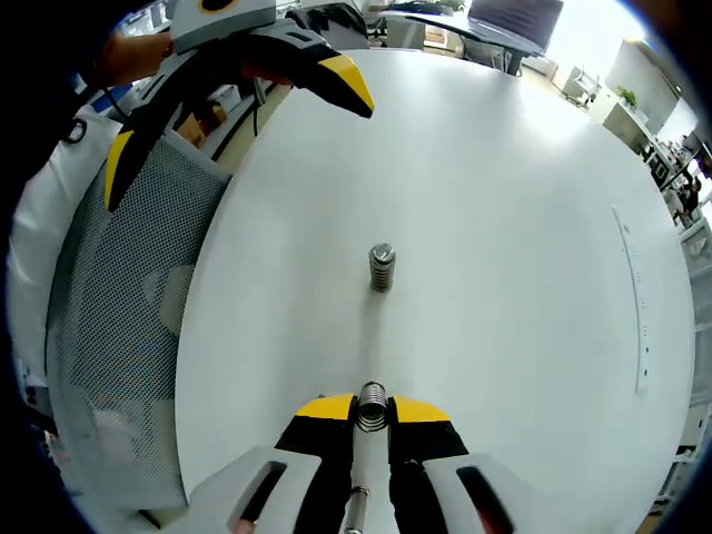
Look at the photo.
> How far does the spot at pixel (405, 219) lie from the point of view of this shot (cm)? Roughly is fine. Spell it out.
twenty centimetres
> How far does the spot at pixel (402, 406) lie from the point of view of this shot (cm)? Roughly is fine. Spell it out.
ten centimetres
> How far does the spot at pixel (264, 435) lie from the point of view of this shot (cm)? Roughly is fine. Spell it out.
fifteen centimetres
